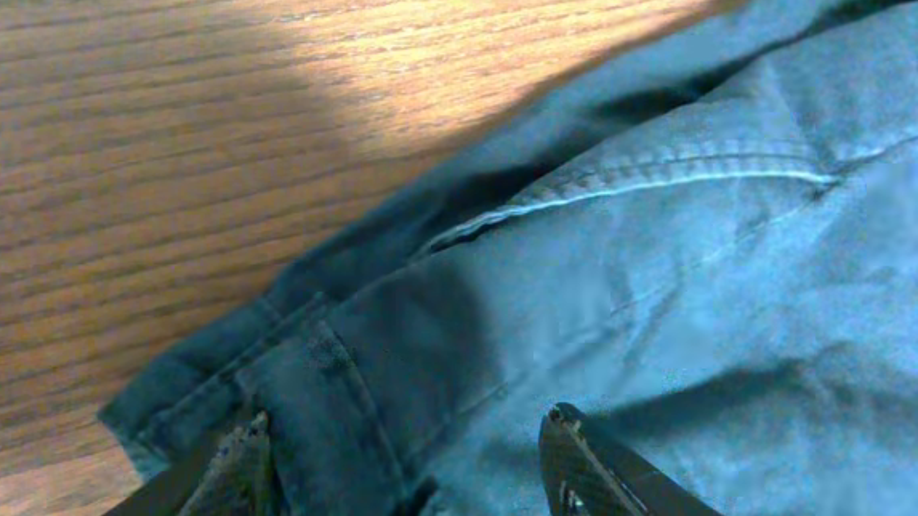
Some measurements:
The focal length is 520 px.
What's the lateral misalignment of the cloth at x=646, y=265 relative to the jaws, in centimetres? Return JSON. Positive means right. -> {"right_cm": 6.4}
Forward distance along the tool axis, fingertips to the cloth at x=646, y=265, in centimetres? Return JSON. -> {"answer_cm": 5.2}
